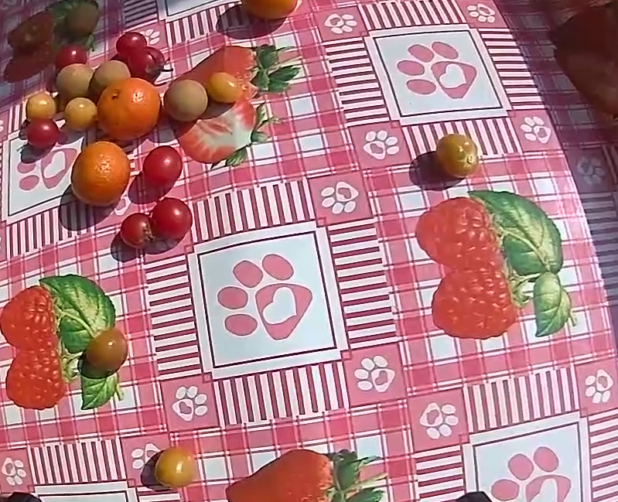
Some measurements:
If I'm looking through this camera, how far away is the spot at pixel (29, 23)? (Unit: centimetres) 29.8
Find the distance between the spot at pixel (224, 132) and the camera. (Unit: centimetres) 27.1
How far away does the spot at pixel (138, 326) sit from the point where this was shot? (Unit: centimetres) 24.9
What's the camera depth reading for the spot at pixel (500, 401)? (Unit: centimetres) 22.6
